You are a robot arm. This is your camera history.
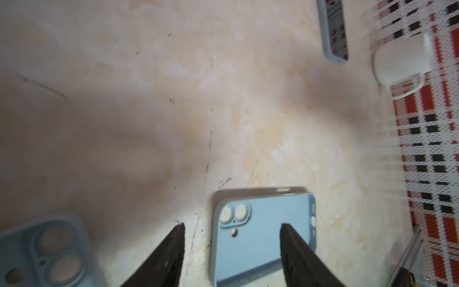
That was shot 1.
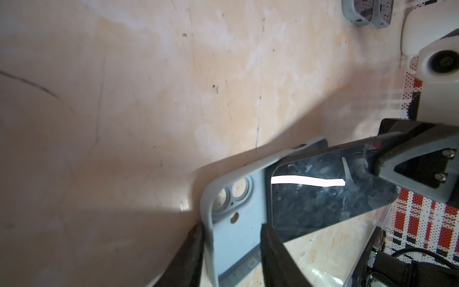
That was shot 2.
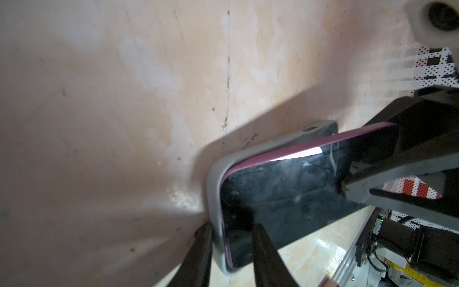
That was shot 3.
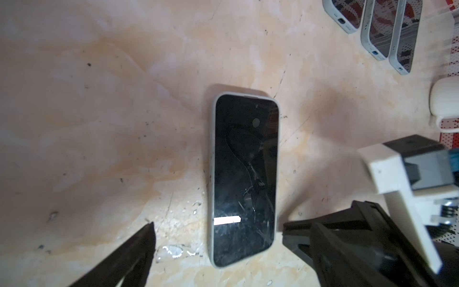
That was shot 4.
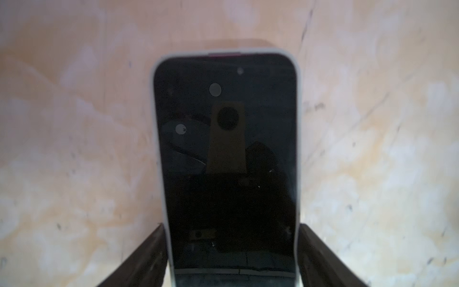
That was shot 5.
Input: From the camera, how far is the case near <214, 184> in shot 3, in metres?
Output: 0.083 metres
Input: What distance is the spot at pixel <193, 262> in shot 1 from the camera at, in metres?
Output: 0.136 metres
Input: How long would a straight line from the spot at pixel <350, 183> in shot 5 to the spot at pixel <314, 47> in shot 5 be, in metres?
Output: 0.079 metres
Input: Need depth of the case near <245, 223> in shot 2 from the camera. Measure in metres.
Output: 0.117 metres
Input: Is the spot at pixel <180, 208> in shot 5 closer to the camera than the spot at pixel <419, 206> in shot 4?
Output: yes
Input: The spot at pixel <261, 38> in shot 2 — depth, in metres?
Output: 0.109 metres
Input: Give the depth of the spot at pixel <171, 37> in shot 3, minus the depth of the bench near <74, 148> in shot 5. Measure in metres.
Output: -0.023 metres
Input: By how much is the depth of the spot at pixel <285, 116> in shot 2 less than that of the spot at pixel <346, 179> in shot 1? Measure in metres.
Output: 0.153 metres
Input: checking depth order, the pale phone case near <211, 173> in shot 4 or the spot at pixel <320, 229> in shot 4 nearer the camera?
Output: the spot at pixel <320, 229> in shot 4
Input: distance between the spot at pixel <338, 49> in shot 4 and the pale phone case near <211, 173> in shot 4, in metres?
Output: 0.238 metres
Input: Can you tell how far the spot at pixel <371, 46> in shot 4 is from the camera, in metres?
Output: 0.250 metres
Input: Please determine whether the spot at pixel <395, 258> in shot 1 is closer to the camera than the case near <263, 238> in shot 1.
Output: no
